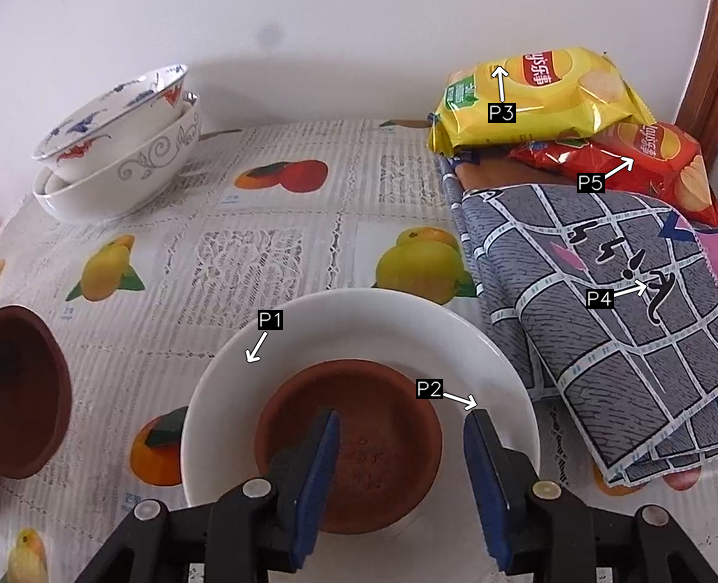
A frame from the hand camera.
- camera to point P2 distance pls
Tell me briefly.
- Looks like 13.3 cm.
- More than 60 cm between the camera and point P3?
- no
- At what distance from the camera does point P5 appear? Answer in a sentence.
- I'd estimate 23.7 cm.
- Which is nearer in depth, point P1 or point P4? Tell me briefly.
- Point P1.
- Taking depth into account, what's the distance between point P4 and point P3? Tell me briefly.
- roughly 22.4 cm
